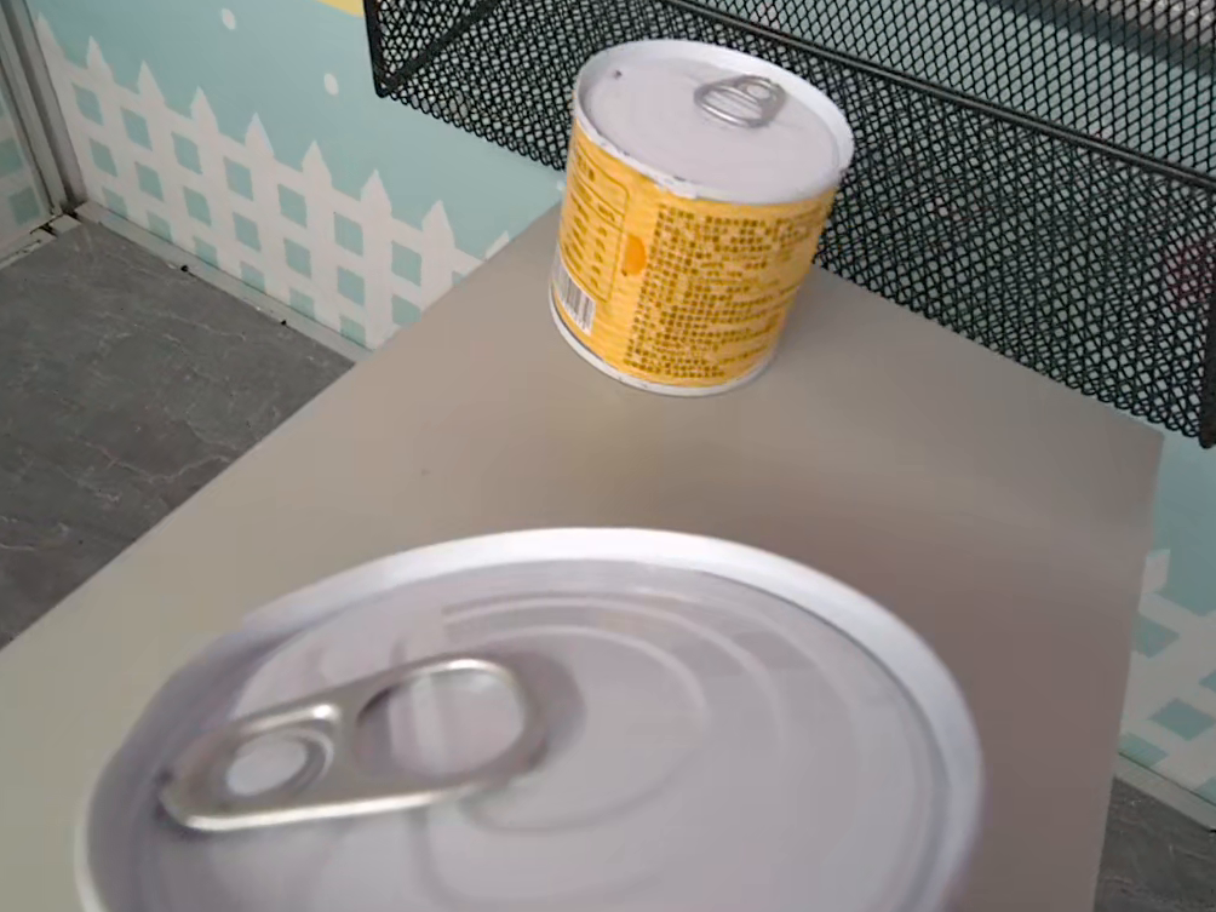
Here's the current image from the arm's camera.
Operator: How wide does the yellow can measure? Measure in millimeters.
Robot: 67 mm.
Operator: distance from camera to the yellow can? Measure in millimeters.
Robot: 208 mm.
